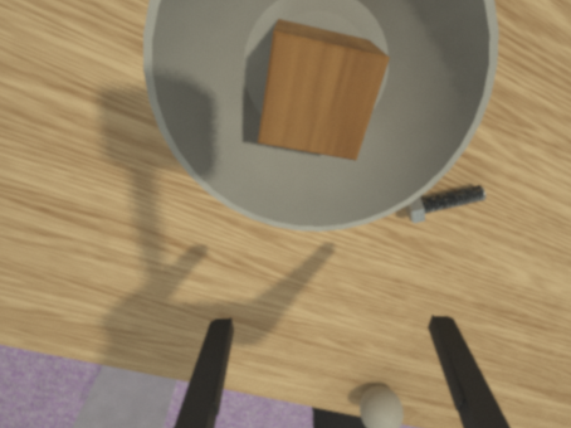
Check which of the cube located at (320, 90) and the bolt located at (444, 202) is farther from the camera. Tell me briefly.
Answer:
That's the bolt.
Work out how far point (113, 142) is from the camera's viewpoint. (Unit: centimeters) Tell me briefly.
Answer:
Around 18.4 cm.
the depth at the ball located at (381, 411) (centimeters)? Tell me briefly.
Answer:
I'd say 29.9 cm.
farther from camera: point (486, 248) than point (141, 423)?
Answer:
No.
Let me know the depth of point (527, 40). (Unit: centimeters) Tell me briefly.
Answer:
14.6 cm from the camera.
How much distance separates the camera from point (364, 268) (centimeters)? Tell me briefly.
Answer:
Point (364, 268) sits about 23.6 cm away.
